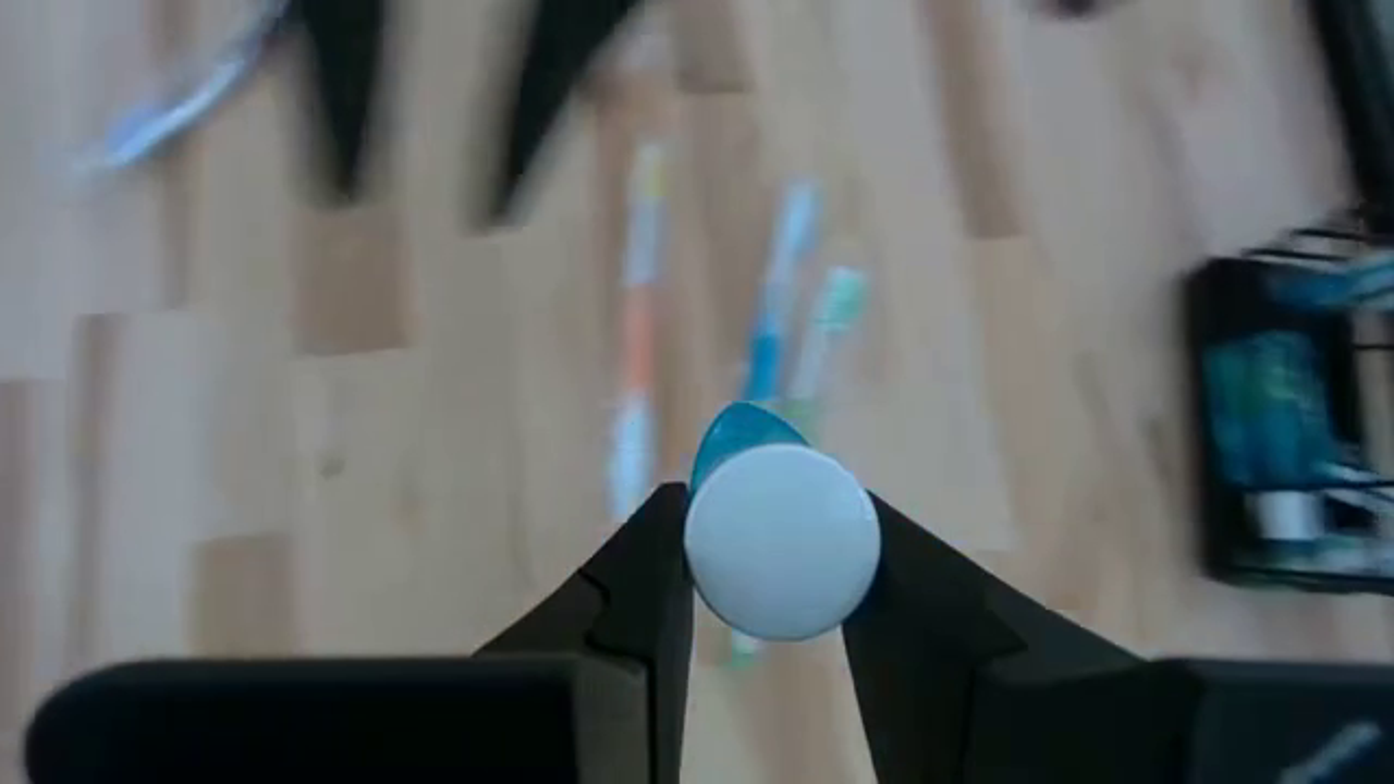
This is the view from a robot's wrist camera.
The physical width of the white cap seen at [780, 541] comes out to 2.3 centimeters.
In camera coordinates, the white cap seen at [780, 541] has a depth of 7.8 centimeters.
